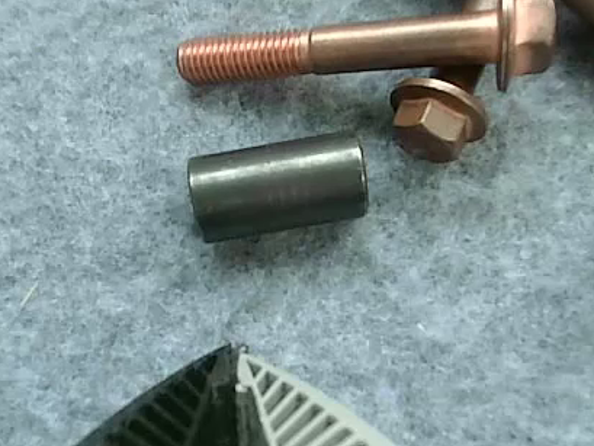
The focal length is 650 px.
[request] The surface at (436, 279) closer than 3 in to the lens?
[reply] no
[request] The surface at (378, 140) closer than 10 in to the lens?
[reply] yes
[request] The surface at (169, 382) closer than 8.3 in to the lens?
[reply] yes
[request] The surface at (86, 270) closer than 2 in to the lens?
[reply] no
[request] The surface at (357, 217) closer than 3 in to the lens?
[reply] no
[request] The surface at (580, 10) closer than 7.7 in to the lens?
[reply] yes
